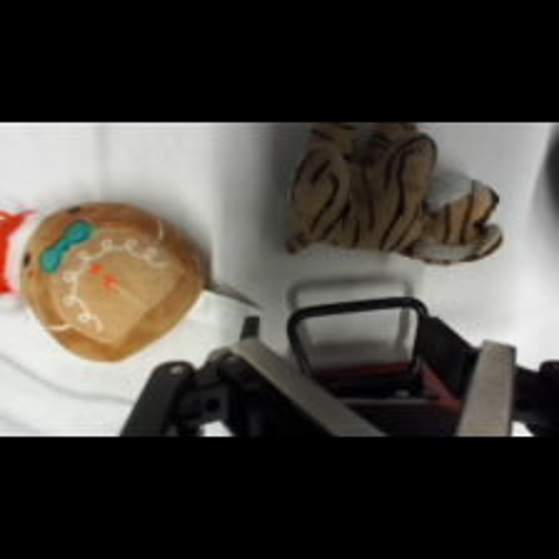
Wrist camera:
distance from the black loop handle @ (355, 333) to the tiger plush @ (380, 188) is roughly 5.1 in
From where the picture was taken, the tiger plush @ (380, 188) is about 6.8 in away.
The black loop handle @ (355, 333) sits 10.1 in from the camera.
